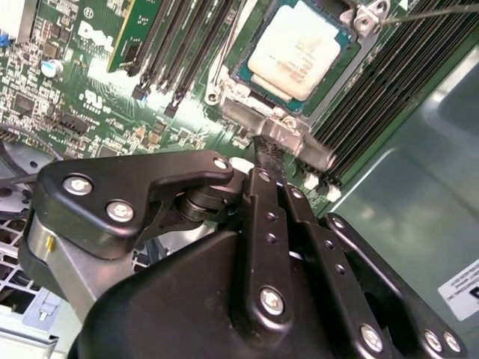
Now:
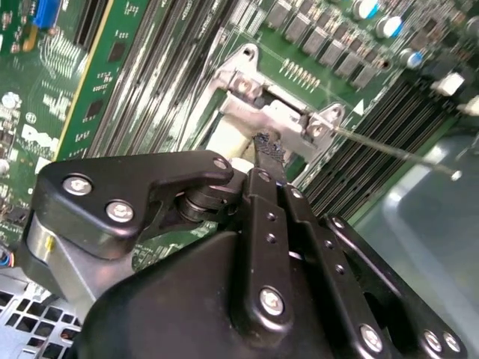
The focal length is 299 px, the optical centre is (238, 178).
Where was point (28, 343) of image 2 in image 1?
hidden
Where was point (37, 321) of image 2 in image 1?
hidden
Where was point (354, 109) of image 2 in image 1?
[399, 3]
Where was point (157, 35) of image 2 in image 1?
out of view
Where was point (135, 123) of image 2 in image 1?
[190, 16]
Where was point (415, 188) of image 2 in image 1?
[455, 88]
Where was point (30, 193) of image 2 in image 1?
[82, 98]
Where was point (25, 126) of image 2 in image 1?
[84, 21]
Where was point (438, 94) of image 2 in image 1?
out of view
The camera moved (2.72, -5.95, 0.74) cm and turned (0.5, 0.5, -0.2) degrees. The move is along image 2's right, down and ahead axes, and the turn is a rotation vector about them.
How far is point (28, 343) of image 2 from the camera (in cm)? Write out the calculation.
In image 1: hidden, so can't triangulate
Depth ≈ 21.9 cm
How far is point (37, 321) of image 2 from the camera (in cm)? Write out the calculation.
In image 1: hidden, so can't triangulate
Depth ≈ 23.3 cm
